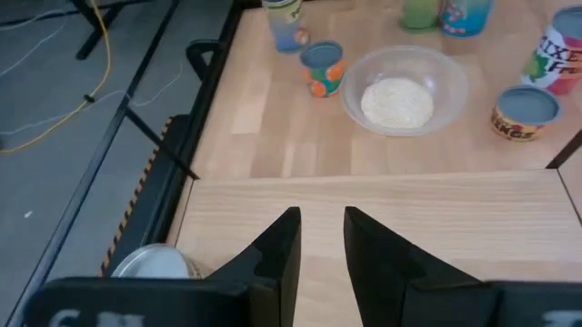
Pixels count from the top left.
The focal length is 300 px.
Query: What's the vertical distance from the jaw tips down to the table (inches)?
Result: 8 inches
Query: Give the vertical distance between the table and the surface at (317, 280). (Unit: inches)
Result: 0 inches
